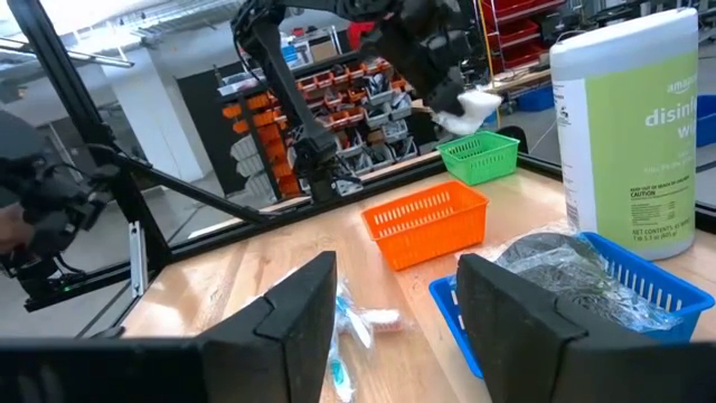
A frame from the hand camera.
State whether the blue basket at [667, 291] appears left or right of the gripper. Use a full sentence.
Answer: Compared with the jaws, the blue basket at [667, 291] is off to the right.
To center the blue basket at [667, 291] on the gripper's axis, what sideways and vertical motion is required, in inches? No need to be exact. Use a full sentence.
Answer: The sideways and vertical offset from the gripper's axis to the blue basket at [667, 291] is 8 in right and 3 in down.
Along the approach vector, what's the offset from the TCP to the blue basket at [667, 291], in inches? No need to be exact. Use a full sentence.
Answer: The approach-axis offset between the TCP and the blue basket at [667, 291] is 4 in.
